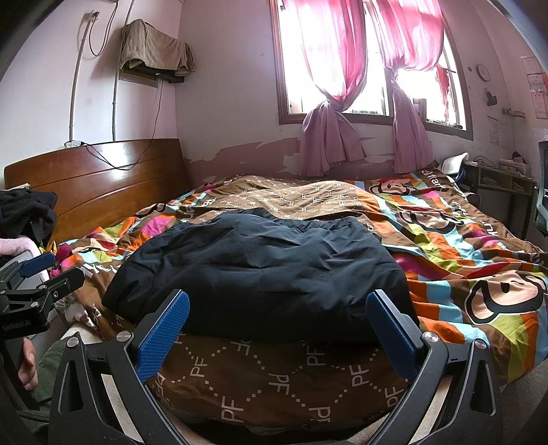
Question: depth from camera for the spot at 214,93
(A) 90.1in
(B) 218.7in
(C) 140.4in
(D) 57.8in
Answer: (D) 57.8in

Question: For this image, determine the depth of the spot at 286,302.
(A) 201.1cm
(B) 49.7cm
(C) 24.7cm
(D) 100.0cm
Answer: (C) 24.7cm

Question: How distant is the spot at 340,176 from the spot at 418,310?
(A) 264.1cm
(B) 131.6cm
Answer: (B) 131.6cm

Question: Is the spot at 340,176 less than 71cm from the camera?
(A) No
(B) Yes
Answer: (A) No

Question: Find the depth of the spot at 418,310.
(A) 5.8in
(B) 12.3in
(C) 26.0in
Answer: (B) 12.3in

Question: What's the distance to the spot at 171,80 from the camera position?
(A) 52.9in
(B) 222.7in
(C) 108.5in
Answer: (A) 52.9in

